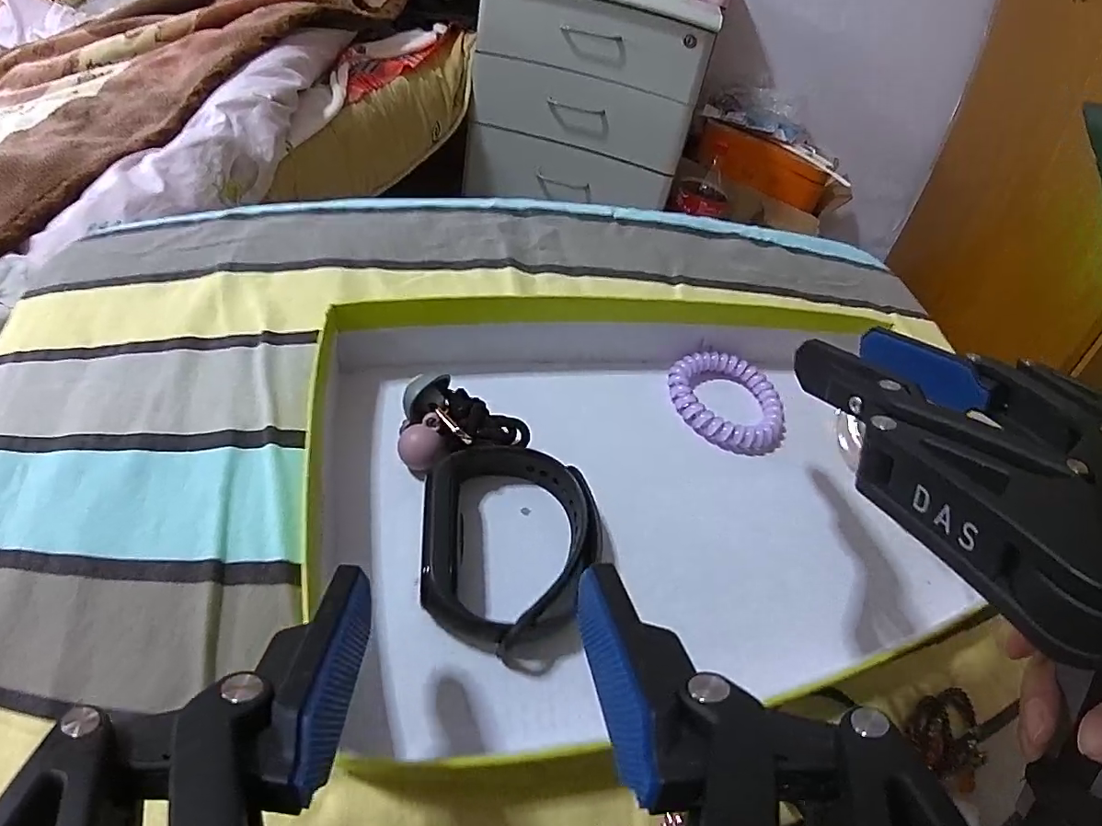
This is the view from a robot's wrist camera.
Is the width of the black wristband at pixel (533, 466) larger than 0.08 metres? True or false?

False

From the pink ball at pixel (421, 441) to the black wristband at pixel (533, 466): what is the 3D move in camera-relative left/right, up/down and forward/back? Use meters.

Right 0.04 metres, down 0.01 metres, forward 0.00 metres

